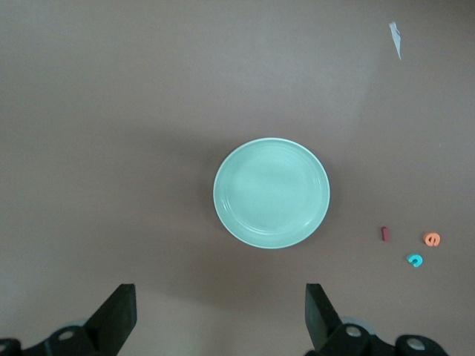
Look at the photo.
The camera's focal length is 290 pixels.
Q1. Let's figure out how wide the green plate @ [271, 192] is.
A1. The width across the green plate @ [271, 192] works out to 19.6 centimetres.

